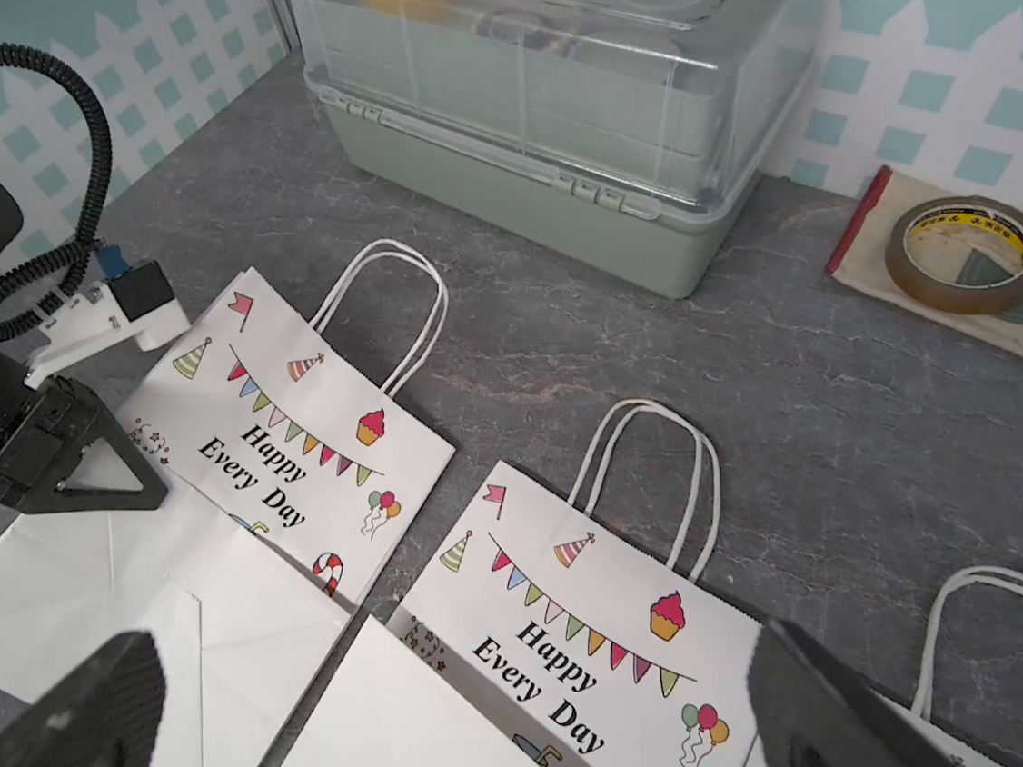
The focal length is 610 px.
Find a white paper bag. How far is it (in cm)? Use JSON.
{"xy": [255, 411], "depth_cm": 44.6}
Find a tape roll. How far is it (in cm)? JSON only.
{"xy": [1018, 236], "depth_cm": 47.6}
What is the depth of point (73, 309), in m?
0.36
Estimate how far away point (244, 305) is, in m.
0.44
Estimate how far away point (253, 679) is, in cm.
40.3
